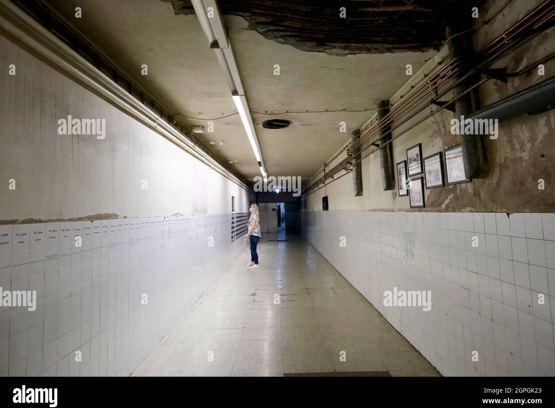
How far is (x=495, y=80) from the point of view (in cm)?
167

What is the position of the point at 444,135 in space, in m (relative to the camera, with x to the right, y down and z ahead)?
(1.49, -0.62, 2.16)

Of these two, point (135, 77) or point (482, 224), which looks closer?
point (482, 224)

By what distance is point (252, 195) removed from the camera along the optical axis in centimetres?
1381

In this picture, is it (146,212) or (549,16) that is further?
(146,212)

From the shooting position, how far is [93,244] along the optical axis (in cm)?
181

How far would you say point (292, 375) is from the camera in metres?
2.18

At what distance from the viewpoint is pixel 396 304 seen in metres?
2.95

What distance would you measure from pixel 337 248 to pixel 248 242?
591cm

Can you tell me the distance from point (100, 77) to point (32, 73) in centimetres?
49

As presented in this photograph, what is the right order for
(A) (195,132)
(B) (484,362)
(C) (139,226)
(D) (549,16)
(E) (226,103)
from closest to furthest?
(D) (549,16)
(B) (484,362)
(C) (139,226)
(E) (226,103)
(A) (195,132)

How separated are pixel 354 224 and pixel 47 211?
426 centimetres

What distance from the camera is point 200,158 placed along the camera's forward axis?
441 centimetres

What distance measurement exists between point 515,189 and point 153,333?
11.2 ft

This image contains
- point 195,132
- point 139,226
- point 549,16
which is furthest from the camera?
point 195,132

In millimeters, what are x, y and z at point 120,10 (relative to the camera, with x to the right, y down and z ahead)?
(-1093, -1351, 1695)

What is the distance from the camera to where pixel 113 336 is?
201 centimetres

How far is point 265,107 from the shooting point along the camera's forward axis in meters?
3.36

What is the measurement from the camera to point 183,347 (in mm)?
2648

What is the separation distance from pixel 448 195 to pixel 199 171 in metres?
3.77

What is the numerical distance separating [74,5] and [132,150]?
110 cm

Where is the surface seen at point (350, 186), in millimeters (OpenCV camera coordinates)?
(1498, -368, 4975)

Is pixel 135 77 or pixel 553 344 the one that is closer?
pixel 553 344
